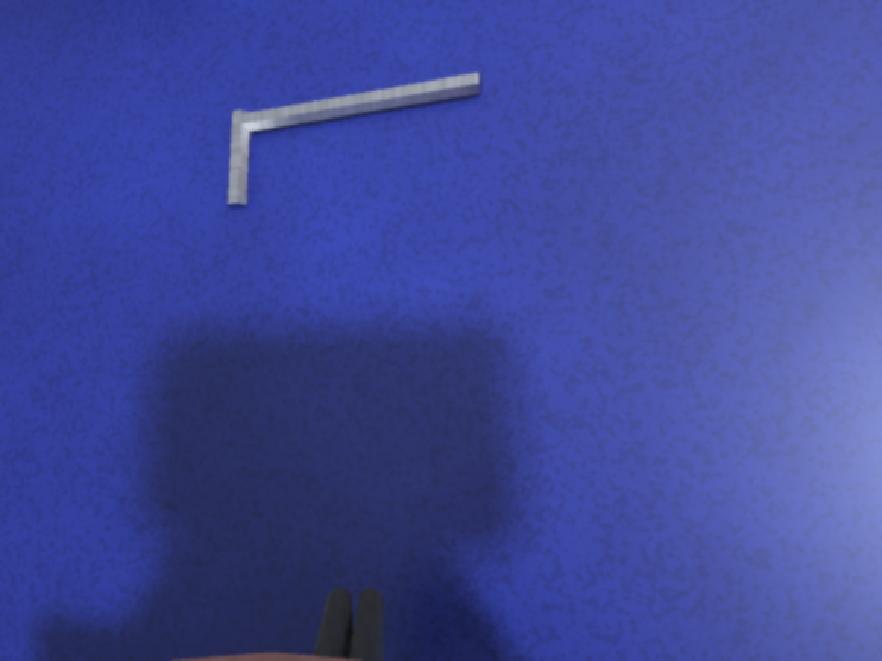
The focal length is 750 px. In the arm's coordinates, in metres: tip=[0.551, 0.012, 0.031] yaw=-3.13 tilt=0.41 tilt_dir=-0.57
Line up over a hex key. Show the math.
Hex key: at (330, 111)
Going straight down, the gripper lands at: (389, 632)
Error right in the image ≈ -0.013 m
Error up in the image ≈ 0.105 m
Image right, in the arm's axes = (cos(yaw), sin(yaw)) = (cos(-3.13), sin(-3.13)) = (-1.000, -0.012)
Image up, in the arm's axes = (-sin(yaw), cos(yaw)) = (0.012, -1.000)
Move = error right × image right + error up × image up = -0.013 × (-1.000, -0.012) + 0.105 × (0.012, -1.000) = (0.014, -0.105) m
Target = tip + move = (0.551, 0.012) + (0.014, -0.105) = (0.565, -0.093) m
Length of the move = √(0.014² + (-0.105)²) = 0.106 m
Already lined up (within 0.02 m)? 0.106 ≥ 0.02, so no
